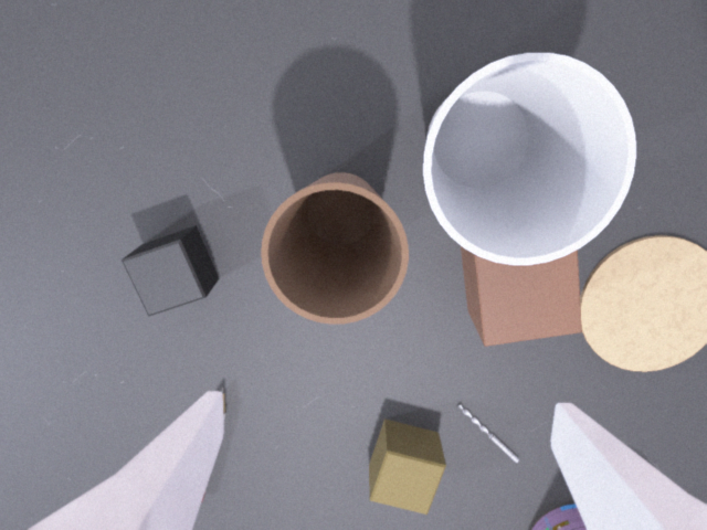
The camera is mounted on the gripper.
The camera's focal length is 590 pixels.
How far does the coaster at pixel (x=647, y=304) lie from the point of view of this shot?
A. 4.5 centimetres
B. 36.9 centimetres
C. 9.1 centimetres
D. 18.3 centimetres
B
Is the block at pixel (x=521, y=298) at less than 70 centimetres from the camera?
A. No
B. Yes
B
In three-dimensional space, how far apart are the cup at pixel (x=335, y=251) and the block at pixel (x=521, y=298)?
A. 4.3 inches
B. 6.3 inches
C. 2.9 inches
A
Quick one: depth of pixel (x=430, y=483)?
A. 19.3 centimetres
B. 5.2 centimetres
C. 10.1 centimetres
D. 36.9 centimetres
D
